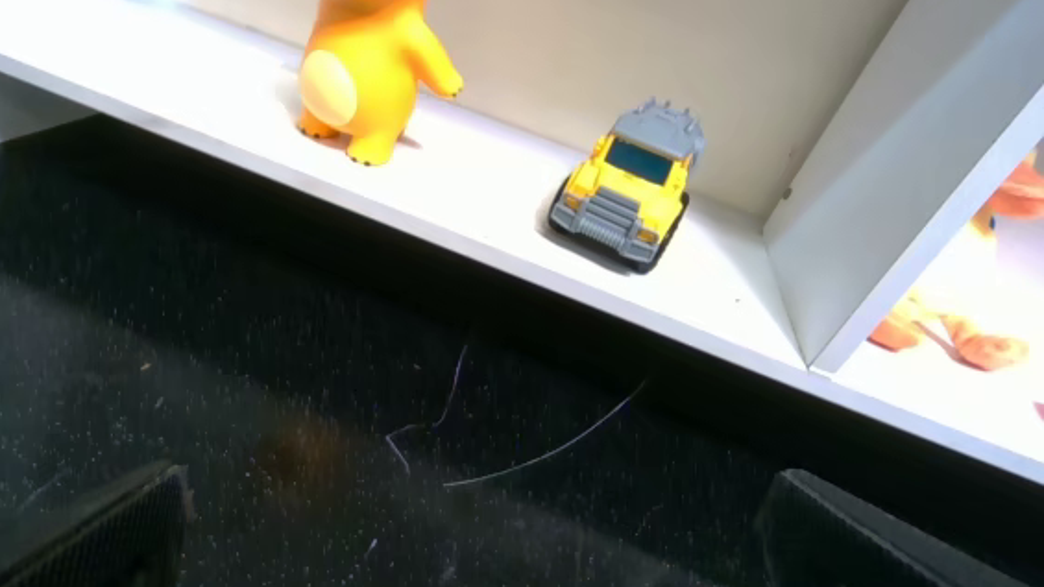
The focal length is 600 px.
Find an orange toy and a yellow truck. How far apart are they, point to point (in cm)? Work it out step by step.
Orange toy: pixel (364, 74), depth ≈ 30.6 cm
Yellow truck: pixel (632, 176), depth ≈ 29.6 cm
Gap across the image ≈ 14.5 cm
Depth gap = 30.6 - 29.6 = 1.0 cm
Distance = √(gap across the image² + depth gap²) = √(14.5² + 1.0²) = 14.5 cm
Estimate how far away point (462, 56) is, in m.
0.443
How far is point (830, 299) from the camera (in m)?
0.290
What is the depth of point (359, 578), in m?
0.244
